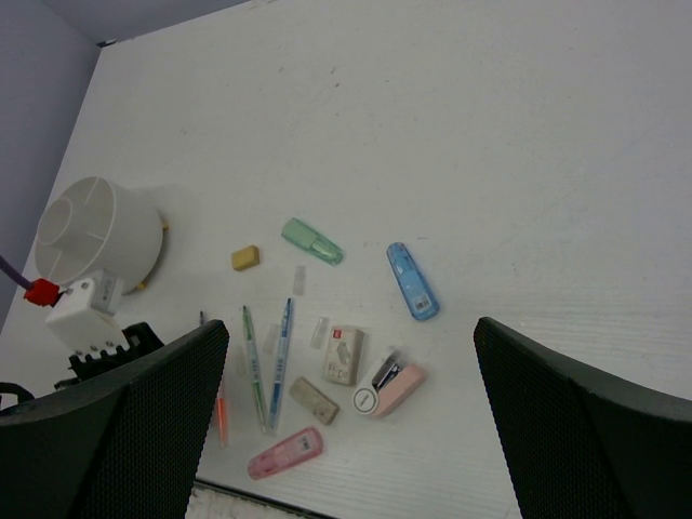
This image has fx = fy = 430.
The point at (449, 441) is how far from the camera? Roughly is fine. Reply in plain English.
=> The depth is 14 inches.
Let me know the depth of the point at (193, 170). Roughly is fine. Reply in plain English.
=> Roughly 24 inches.
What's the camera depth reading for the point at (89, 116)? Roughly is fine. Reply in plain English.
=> 31 inches or so.
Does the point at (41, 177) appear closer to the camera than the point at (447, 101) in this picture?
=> no
